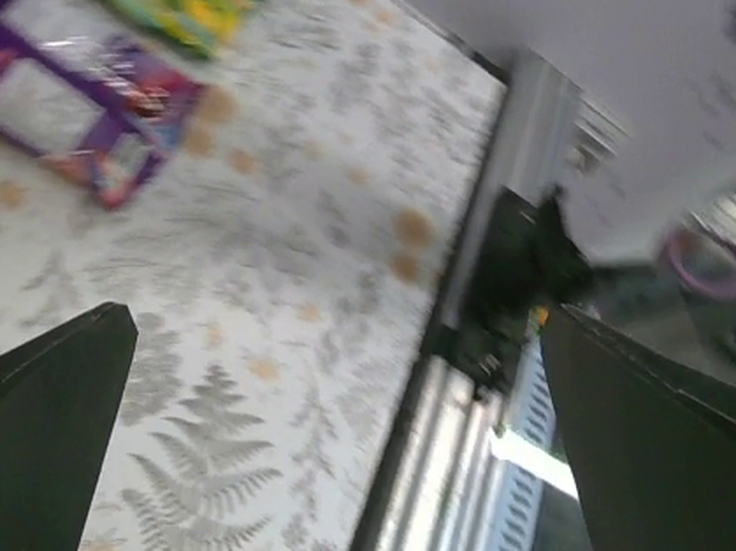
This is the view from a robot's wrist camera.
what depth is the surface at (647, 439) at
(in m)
0.101 m
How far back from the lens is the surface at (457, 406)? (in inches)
22.5 in
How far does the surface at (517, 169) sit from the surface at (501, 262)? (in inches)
5.4 in
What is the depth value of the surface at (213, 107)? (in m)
0.549 m
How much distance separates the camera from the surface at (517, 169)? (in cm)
70.0 cm
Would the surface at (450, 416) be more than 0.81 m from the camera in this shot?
no
